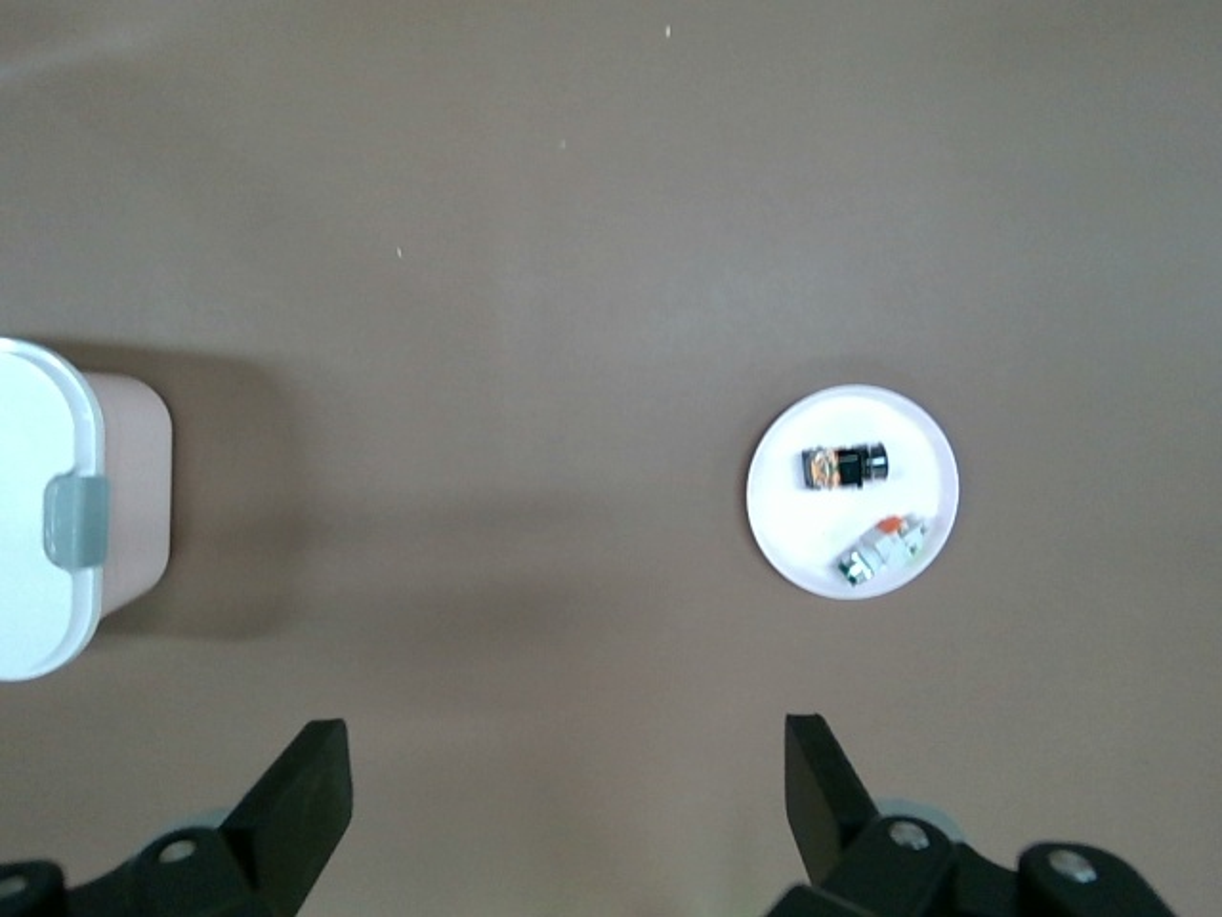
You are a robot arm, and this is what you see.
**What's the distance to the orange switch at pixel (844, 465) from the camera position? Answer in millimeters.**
634 millimeters.

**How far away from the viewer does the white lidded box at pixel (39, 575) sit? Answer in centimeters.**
50.3 centimeters.

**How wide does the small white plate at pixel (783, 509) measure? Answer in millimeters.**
187 millimeters.

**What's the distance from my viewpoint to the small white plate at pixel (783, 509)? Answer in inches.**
25.6 inches.

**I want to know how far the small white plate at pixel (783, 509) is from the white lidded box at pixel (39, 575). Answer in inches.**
22.2 inches.

